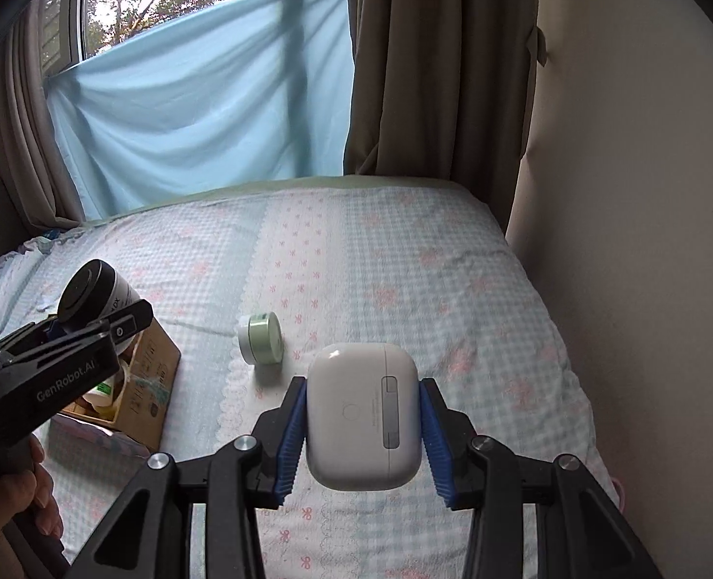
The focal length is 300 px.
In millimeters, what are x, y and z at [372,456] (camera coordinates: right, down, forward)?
(5, 56, 89)

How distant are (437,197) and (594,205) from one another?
0.367 meters

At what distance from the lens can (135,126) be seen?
0.751 metres

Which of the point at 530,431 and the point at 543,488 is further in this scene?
the point at 530,431

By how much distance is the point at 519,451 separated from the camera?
284 millimetres

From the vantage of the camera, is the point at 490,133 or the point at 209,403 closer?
the point at 209,403

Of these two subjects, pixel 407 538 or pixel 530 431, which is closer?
pixel 407 538

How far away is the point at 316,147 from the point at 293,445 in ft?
3.269

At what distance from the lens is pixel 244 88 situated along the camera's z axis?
0.744 metres

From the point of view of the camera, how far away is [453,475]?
62 millimetres

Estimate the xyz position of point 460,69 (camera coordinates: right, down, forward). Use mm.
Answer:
(252, -555, 563)

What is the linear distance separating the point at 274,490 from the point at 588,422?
0.440m

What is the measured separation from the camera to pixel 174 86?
2.261ft

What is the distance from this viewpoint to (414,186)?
0.707 meters

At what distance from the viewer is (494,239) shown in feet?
1.912

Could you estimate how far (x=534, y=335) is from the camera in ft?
1.333

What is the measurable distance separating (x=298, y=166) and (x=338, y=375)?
0.994 m

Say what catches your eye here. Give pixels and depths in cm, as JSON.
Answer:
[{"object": "pale green round jar", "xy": [261, 339], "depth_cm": 35.3}, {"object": "glossy white earbud case", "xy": [363, 415], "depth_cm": 9.5}]
